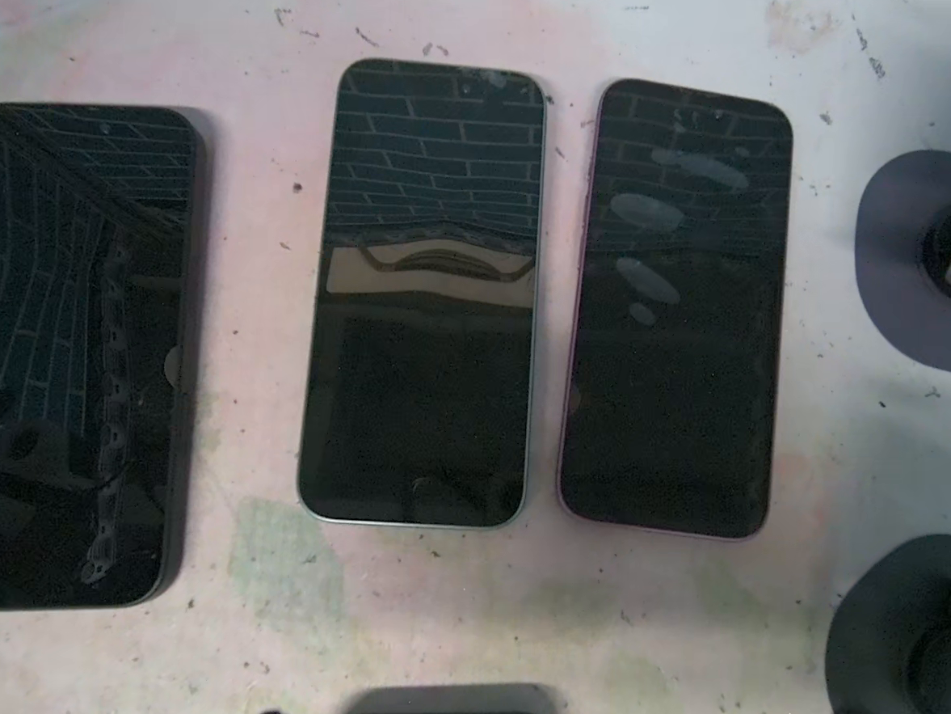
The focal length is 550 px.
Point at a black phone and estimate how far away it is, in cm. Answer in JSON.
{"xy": [62, 378], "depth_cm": 16.8}
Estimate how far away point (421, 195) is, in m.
0.184
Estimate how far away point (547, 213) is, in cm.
19.6
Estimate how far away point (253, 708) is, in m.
0.165
